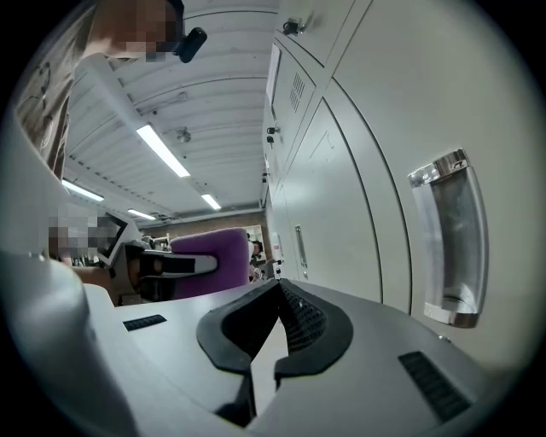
[request] Point [202, 179] or point [339, 175]: which one is nearer the camera? Tell me briefly.
[reply] Between point [202, 179] and point [339, 175], the one that comes first in depth is point [339, 175].
[request] i need the depth for point [227, 182]
In cm, please. Tell me briefly.
[reply] Point [227, 182] lies at roughly 312 cm from the camera.
[request] Using depth, how far is point [339, 175] from point [260, 142], in cm? Tell me briefly.
[reply] The distance separating point [339, 175] and point [260, 142] is roughly 236 cm.
[request] In this image, which is closer: point [332, 296] or point [260, 142]? Tell me briefly.
[reply] Between point [332, 296] and point [260, 142], the one that comes first in depth is point [332, 296].
[request] How far away does point [171, 274] sit from the point where this was shot, in cm? Tell me briefly.
[reply] Point [171, 274] is at a depth of 13 cm.
[request] distance camera point [377, 299]
In cm, please. Tell me briefly.
[reply] From where the picture was taken, point [377, 299] is about 10 cm away.
